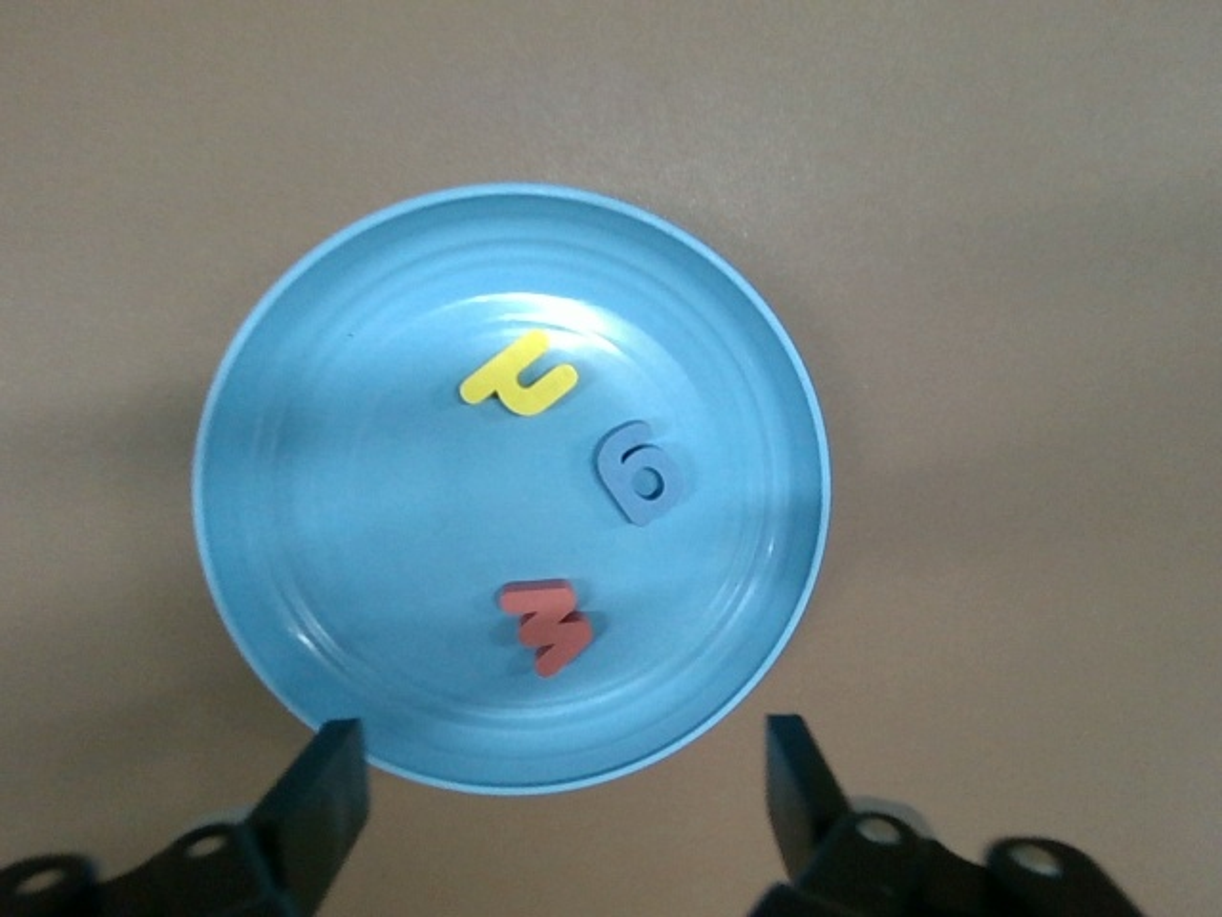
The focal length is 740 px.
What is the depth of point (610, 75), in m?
0.230
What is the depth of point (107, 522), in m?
0.240
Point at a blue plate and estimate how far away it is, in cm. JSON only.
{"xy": [371, 505], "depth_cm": 24.4}
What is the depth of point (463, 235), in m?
0.223
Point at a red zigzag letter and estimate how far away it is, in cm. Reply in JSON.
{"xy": [554, 625], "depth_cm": 25.4}
